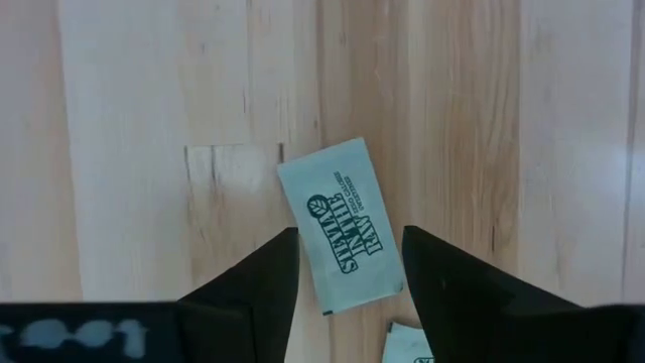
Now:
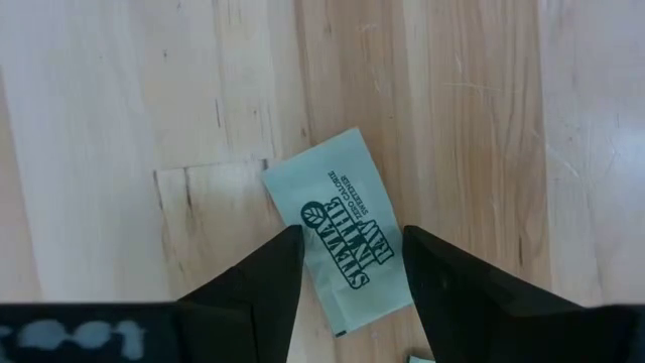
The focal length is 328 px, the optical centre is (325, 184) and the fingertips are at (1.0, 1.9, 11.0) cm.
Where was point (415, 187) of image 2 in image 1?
[407, 179]
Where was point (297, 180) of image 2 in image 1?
[307, 176]
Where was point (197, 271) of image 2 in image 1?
[215, 238]
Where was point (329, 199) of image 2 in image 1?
[332, 194]
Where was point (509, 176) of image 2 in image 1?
[487, 175]
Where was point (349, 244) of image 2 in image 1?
[345, 234]
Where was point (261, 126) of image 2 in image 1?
[280, 115]
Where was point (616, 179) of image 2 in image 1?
[578, 184]
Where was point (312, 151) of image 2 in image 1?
[322, 153]
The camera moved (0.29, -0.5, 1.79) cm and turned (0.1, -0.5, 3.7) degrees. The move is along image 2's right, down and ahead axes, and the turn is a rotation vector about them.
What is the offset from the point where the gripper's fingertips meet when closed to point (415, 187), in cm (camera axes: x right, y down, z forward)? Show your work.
In image 1: (407, 179)
Lens distortion: small
With the camera's turn undone = (407, 179) rotated by (-0.1, 0.5, -3.7) degrees = (410, 174)
Parallax in y = 174 - 187 = -13 px
Pixels from centre = 174 - 184 = -10 px
Depth = (focal length * move down - pixels from centre * move ahead) / parallax = (328 * (-0.5) - (-10) * 1.79) / (-13) = (-164 - (-17.9)) / (-13) = -146.1 / (-13) = 11.2 cm
Right of the camera = (x - centre x) * depth / focal length = (415 - 325) * 11.2 / 328 = 3.1 cm
Down from the camera = (y - centre y) * depth / focal length = (187 - 184) * 11.2 / 328 = 0.1 cm
From the fingertips = (right, down, depth) - fingertips = (3.1, 0.1, 11.2) - (1.0, 1.9, 11.0) = (2.1, -1.8, 0.2) cm
If I closed now, would that point be between the fingertips? maybe
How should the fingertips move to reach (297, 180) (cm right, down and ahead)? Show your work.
In image 1: (307, 176)
Lens distortion: small
With the camera's turn undone = (307, 176) rotated by (-0.1, 0.5, -3.7) degrees = (309, 178)
Parallax in x = 309 - 297 = 12 px
Pixels from centre = 309 - 325 = -16 px
Depth = (focal length * move right - pixels from centre * move ahead) / parallax = (328 * 0.29 - (-16) * 1.79) / 12 = (95.12 - (-28.64)) / 12 = 123.76 / 12 = 10.3 cm
Right of the camera = (x - centre x) * depth / focal length = (297 - 325) * 10.3 / 328 = -0.9 cm
Down from the camera = (y - centre y) * depth / focal length = (180 - 184) * 10.3 / 328 = -0.1 cm
From the fingertips = (right, down, depth) - fingertips = (-0.9, -0.1, 10.3) - (1.0, 1.9, 11.0) = (-1.9, -2.0, -0.7) cm
If I closed now, would that point be between the fingertips? no
